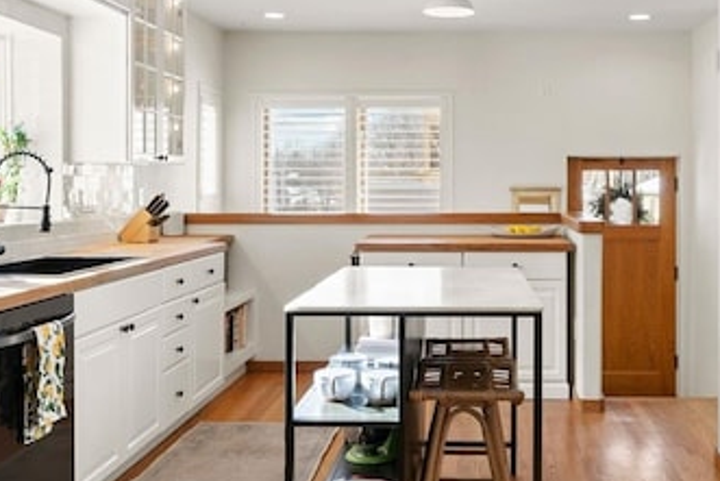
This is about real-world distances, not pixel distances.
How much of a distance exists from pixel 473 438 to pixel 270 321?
7.15 feet

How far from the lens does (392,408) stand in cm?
266

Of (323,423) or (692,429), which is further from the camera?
(692,429)

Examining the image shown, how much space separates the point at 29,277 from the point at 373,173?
396cm

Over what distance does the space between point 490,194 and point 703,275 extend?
174cm

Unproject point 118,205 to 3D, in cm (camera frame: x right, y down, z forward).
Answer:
(-136, -20, 522)

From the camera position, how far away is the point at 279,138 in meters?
7.14

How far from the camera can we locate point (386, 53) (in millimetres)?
6979

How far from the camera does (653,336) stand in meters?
6.82

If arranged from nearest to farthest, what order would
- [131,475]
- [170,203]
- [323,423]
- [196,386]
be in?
[323,423] → [131,475] → [196,386] → [170,203]

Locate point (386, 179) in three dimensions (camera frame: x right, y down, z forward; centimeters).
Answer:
(21, -48, 702)

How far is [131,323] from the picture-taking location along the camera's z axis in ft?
12.7

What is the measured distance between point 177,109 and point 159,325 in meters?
1.55

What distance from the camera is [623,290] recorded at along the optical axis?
6832 millimetres

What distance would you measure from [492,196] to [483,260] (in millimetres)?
1883

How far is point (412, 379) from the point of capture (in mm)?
2723

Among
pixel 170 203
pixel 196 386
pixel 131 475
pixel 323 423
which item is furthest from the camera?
pixel 170 203

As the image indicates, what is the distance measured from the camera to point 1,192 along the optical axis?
4.27 metres

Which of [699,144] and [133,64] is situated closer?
[133,64]

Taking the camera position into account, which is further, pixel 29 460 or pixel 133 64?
pixel 133 64

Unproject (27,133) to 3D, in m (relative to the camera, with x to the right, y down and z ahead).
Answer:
(-1.61, -0.53, 4.52)

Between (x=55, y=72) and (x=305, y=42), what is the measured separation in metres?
2.88

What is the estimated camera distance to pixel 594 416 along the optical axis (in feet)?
15.5
